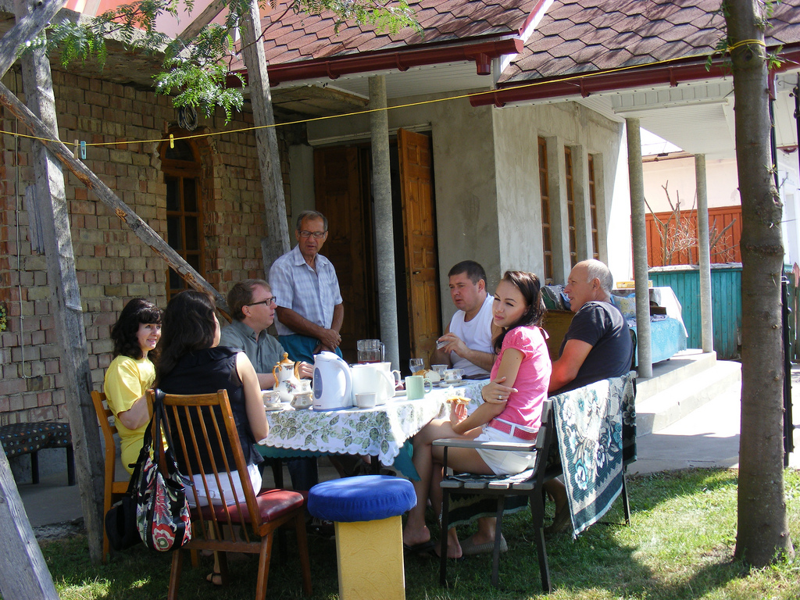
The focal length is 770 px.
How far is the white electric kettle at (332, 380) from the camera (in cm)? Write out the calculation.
Opposite edges: (331, 351), (331, 409)
Actual size ~ 26.9 cm
Apparent size = 409 - 351 = 58 px
Depth = focal length * actual size / apparent size = 770 * 26.9 / 58 = 357.1 cm
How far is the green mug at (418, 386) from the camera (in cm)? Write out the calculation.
Opposite edges: (405, 387), (432, 387)
Actual size ~ 13.3 cm
Apparent size = 432 - 405 = 27 px
Depth = focal length * actual size / apparent size = 770 * 13.3 / 27 = 379.3 cm
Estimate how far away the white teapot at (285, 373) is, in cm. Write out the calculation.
Opposite edges: (285, 351), (289, 402)
Actual size ~ 26.4 cm
Apparent size = sqrt((289 - 285)**2 + (402 - 351)**2) = 51 px
Depth = focal length * actual size / apparent size = 770 * 26.4 / 51 = 398.6 cm
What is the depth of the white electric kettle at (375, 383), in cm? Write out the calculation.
Opposite edges: (351, 376), (398, 376)
Actual size ~ 22.1 cm
Apparent size = 398 - 351 = 47 px
Depth = focal length * actual size / apparent size = 770 * 22.1 / 47 = 362.1 cm
